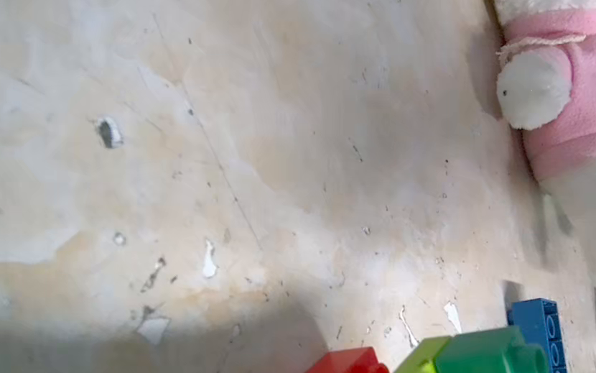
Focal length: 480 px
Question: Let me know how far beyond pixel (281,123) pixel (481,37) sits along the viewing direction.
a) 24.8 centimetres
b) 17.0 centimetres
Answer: b) 17.0 centimetres

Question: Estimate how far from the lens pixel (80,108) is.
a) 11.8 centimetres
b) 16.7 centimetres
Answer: a) 11.8 centimetres

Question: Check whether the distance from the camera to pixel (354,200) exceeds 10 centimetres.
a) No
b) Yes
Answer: b) Yes

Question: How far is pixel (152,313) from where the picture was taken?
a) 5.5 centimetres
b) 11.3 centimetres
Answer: b) 11.3 centimetres

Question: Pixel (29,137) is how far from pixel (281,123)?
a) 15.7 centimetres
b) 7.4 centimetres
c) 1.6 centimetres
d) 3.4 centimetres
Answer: b) 7.4 centimetres

